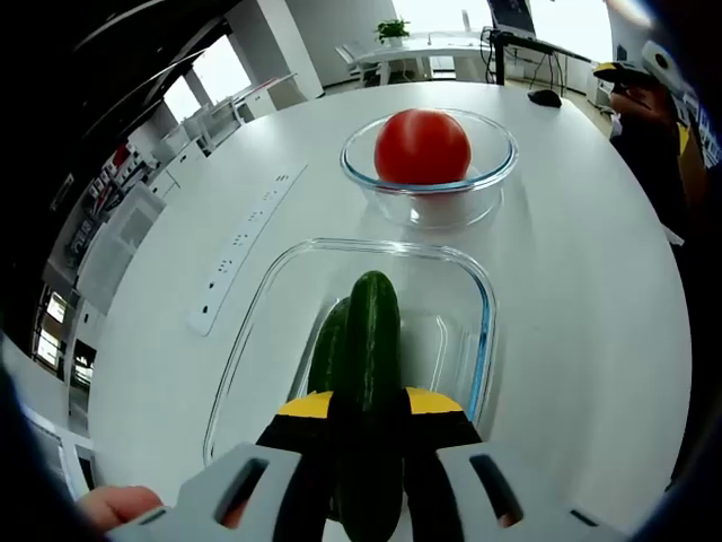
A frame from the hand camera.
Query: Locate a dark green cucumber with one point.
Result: (372,384)
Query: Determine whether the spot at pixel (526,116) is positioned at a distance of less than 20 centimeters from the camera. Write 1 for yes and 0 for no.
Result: 0
